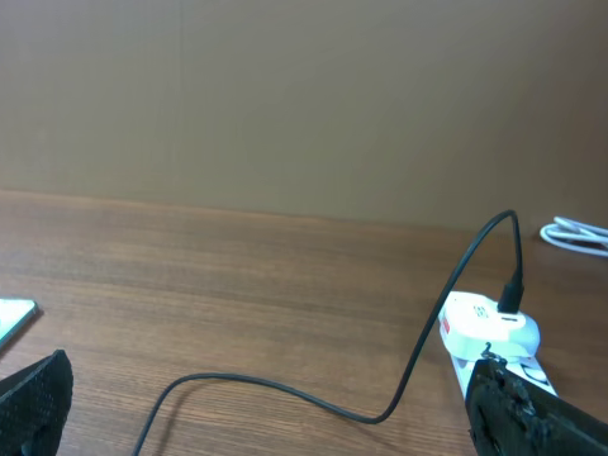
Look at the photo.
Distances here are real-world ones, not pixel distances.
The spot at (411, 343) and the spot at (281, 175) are 323 millimeters apart.
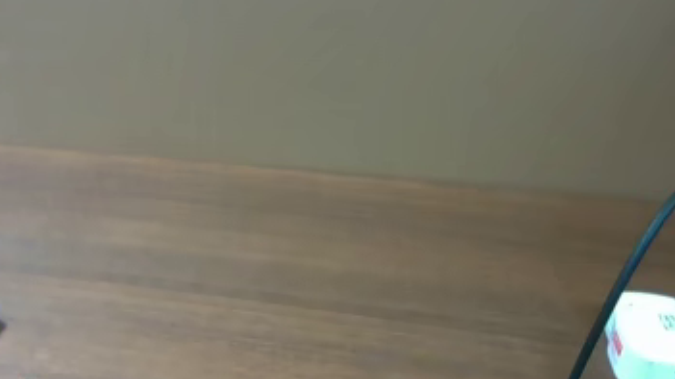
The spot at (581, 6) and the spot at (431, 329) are 328 millimeters apart.
